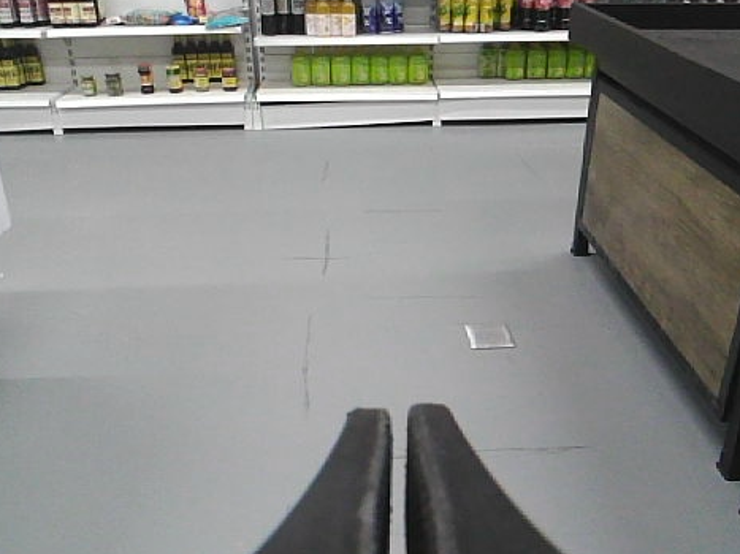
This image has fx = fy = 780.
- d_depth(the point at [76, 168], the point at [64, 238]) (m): 0.73
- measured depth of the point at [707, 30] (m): 2.24
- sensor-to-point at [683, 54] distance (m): 1.53
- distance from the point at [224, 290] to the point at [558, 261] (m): 1.05
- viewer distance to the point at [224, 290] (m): 2.36
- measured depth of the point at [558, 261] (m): 2.50
